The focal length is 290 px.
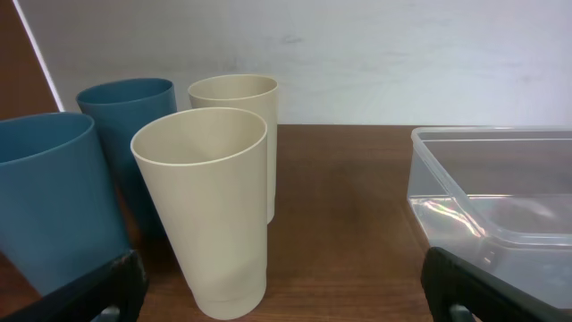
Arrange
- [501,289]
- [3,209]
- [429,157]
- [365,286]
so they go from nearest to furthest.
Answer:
1. [501,289]
2. [3,209]
3. [365,286]
4. [429,157]

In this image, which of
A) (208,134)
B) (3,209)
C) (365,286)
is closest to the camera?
(3,209)

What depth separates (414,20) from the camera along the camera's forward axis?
522mm

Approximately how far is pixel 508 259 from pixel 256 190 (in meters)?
0.19

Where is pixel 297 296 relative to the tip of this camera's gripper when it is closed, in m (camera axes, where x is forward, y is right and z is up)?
(0.179, 0.010, -0.094)

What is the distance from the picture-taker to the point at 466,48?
1.777ft

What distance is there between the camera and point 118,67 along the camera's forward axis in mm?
596

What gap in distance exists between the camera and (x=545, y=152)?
0.36 m

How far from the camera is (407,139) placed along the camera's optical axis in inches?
21.99

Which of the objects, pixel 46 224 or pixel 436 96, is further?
pixel 436 96

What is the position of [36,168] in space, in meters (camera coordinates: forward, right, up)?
(0.174, -0.153, -0.004)

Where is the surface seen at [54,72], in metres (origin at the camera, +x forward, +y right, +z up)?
(0.610, -0.495, 0.189)

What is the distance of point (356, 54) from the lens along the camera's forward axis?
55.8 cm

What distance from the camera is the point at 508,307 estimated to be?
0.197 feet

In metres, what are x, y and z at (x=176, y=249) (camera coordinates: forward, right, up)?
(0.212, -0.081, -0.064)

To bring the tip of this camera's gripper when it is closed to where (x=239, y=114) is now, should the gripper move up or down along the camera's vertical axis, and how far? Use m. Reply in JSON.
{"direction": "up", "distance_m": 0.072}

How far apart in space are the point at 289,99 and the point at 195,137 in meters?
0.40

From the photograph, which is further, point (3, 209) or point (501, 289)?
point (3, 209)

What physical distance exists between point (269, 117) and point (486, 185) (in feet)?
1.03

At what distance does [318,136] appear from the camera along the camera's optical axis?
1.887 feet

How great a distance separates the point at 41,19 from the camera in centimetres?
55.7

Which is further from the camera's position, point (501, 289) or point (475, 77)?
point (475, 77)

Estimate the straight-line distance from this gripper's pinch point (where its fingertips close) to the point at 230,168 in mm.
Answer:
84

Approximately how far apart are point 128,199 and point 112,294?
0.27 meters

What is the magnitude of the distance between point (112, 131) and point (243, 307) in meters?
0.20

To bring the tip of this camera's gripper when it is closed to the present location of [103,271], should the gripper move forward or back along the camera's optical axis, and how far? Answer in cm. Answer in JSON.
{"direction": "back", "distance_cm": 1.9}

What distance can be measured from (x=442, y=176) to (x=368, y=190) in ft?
0.49
